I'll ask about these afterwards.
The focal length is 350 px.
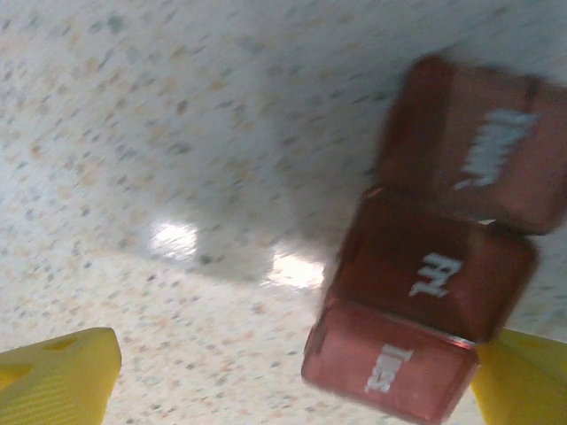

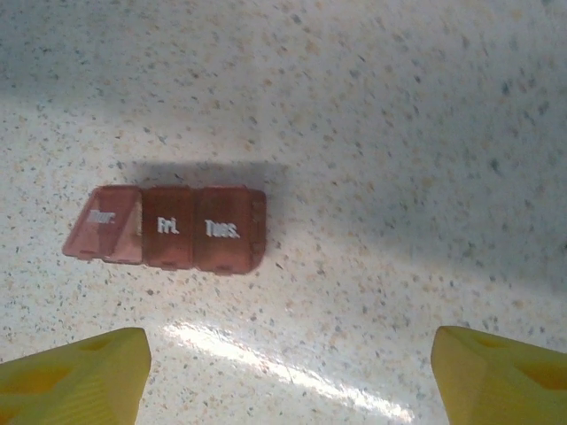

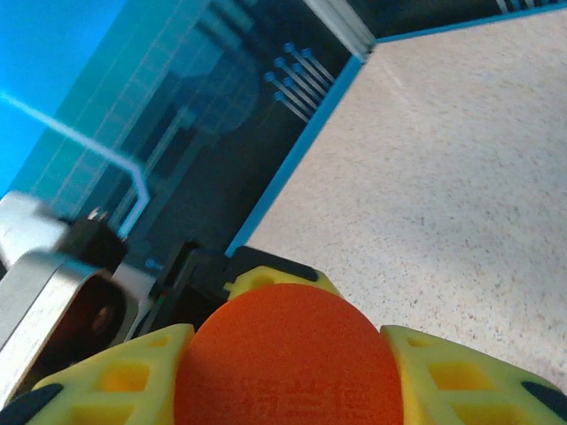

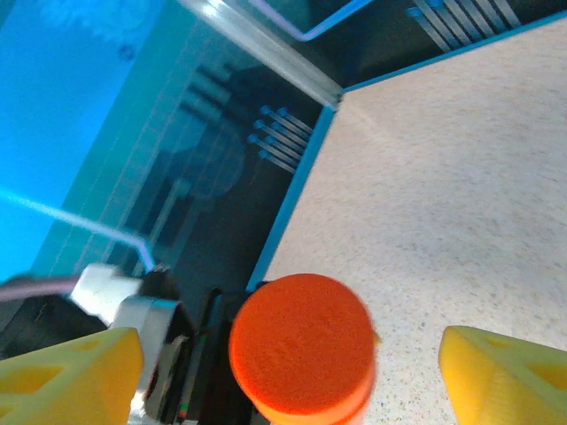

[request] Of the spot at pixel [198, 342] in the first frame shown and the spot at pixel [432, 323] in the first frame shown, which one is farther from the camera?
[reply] I'd go with the spot at pixel [198, 342] in the first frame shown.
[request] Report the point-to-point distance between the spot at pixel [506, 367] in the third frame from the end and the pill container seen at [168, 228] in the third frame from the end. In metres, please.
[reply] That's roughly 0.138 m.
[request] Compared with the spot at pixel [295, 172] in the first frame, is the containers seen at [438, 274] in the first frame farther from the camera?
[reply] no
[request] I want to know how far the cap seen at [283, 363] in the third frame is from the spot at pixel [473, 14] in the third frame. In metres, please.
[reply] Somewhere around 0.673 m.
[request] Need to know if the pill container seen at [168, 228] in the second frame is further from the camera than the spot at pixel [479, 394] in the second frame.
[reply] yes
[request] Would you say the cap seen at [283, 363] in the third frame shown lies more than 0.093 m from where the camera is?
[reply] no
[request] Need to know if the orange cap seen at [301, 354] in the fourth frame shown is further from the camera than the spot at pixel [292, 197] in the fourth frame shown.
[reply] no
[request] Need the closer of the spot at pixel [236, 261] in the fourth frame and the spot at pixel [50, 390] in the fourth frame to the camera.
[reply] The spot at pixel [50, 390] in the fourth frame is nearer.
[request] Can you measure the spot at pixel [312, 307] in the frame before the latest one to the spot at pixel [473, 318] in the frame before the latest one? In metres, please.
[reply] My estimate is 0.319 m.
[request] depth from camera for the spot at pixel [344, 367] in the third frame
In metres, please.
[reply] I'd say 0.071 m.
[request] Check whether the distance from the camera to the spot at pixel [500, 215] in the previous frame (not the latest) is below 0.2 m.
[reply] no
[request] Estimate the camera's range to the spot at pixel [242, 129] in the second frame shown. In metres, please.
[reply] The spot at pixel [242, 129] in the second frame shown sits about 0.175 m away.
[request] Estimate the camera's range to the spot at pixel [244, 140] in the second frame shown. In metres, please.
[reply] About 0.175 m.
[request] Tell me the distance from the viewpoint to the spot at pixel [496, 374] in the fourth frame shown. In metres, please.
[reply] Looks like 0.070 m.
